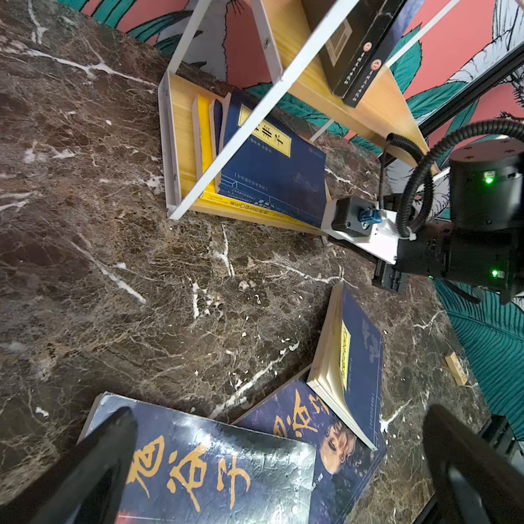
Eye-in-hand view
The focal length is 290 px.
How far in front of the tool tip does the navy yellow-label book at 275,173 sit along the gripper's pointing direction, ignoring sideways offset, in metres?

About 0.342 metres.

